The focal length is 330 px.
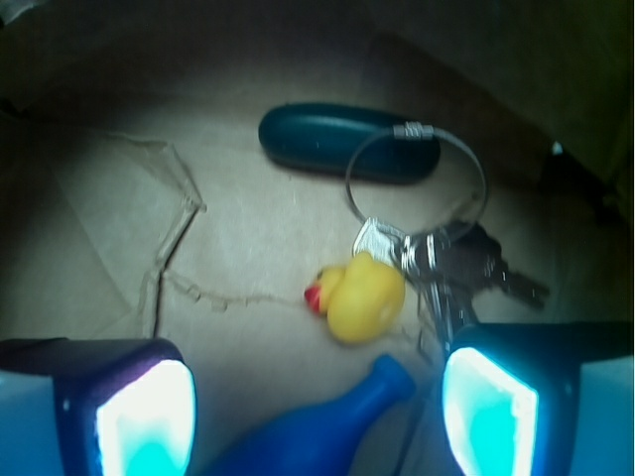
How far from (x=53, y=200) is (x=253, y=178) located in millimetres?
90

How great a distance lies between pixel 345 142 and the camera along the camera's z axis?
0.413ft

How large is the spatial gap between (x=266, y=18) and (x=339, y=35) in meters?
0.029

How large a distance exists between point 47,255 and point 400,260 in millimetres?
149

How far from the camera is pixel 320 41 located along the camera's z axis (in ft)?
0.419

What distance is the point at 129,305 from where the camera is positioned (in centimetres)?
12.9

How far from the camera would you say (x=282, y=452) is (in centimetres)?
10.5

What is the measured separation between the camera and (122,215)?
136 mm

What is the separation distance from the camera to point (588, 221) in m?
0.125

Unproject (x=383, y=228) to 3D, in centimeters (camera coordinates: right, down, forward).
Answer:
(3.4, -0.6, 13.5)

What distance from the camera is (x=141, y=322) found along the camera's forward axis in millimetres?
128

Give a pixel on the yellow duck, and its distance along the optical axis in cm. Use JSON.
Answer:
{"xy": [362, 296], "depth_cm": 10.9}

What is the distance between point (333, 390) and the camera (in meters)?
0.123

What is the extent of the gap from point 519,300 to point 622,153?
0.234 feet

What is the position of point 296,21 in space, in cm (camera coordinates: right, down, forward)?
(-0.2, -8.5, 12.1)

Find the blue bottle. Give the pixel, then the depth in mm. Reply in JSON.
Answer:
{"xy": [327, 421], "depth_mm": 110}
